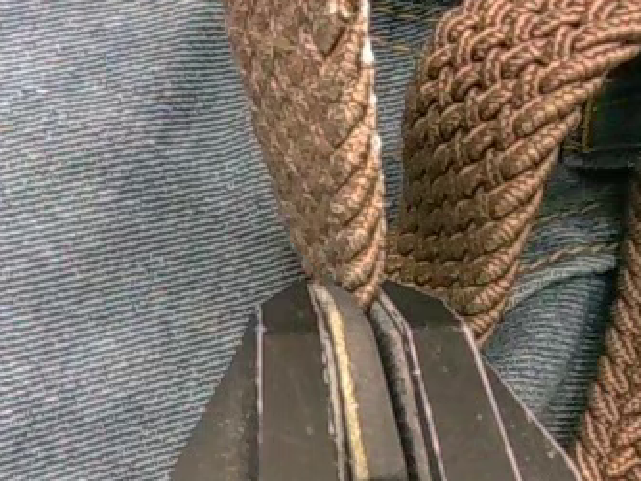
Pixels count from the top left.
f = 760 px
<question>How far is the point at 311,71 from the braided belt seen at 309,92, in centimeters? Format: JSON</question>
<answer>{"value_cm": 0.2}</answer>
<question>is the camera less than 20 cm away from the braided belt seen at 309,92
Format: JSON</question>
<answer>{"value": true}</answer>
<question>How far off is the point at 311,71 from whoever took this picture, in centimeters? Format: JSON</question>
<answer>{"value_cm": 8.0}</answer>
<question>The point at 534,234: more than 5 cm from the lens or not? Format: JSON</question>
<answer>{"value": true}</answer>
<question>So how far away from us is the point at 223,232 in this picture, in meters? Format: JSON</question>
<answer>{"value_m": 0.118}</answer>
